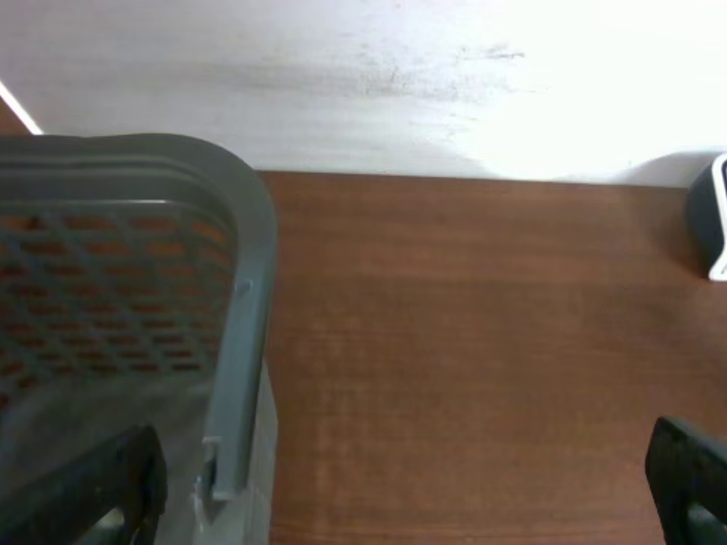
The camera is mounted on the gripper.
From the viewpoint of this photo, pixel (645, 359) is 47.9 centimetres away.
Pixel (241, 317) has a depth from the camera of 20.4 centimetres.
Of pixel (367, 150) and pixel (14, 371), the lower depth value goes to pixel (14, 371).
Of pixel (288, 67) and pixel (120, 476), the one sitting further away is pixel (288, 67).
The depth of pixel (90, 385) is 46.0 centimetres.
